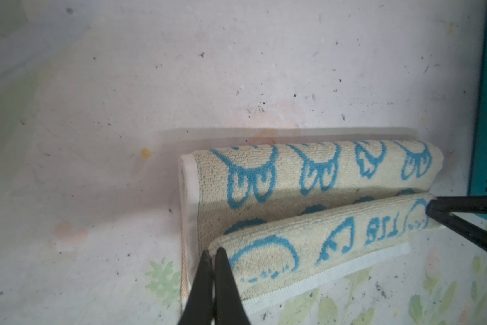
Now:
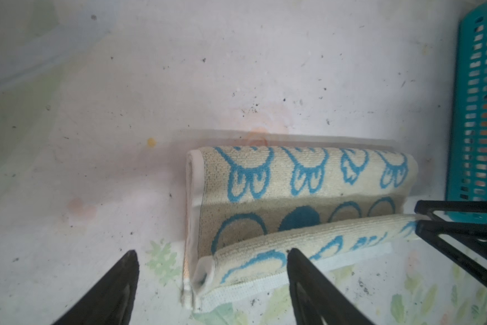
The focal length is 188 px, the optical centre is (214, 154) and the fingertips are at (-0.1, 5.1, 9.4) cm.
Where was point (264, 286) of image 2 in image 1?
[272, 301]
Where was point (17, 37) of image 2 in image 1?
out of view
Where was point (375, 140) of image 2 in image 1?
[395, 134]
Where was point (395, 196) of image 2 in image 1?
[417, 188]
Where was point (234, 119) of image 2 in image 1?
[239, 121]
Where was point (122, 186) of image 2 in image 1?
[115, 204]
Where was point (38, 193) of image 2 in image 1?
[19, 219]
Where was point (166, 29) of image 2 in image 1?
[156, 21]
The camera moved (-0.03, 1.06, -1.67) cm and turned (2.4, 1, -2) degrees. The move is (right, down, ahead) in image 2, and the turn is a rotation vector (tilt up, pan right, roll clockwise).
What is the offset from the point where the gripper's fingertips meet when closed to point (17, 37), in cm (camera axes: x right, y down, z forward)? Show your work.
In image 1: out of view, so can't triangulate
Depth by eye ≈ 10.5 cm
Right of the camera ≈ -11.0 cm
Down from the camera ≈ -6.1 cm
Offset = (right, down, depth) - fingertips = (-11.0, -6.1, 10.5) - (-0.1, 5.1, 9.4) = (-10.9, -11.2, 1.1) cm
Would closing now pinch that exact spot? no
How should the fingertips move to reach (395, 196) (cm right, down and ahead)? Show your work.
In image 1: (417, 188)
Lens distortion: small
Corrected for the turn = (417, 188) rotated by (-2.4, -1, 2) degrees = (410, 202)
Parallax in x = 410 - 395 = 15 px
Pixels from centre = 410 - 214 = 196 px
Depth = (focal length × move right - pixels from centre × move ahead) / parallax = (188 × (-0.03) - 196 × (-1.67)) / 15 = (-5.64 - (-327.32)) / 15 = 321.68 / 15 = 21.4 cm
Right of the camera ≈ 20.7 cm
Down from the camera ≈ 4.6 cm
Offset = (right, down, depth) - fingertips = (20.7, 4.6, 21.4) - (-0.1, 5.1, 9.4) = (20.8, -0.5, 12.0) cm
Would closing now pinch that exact spot? no
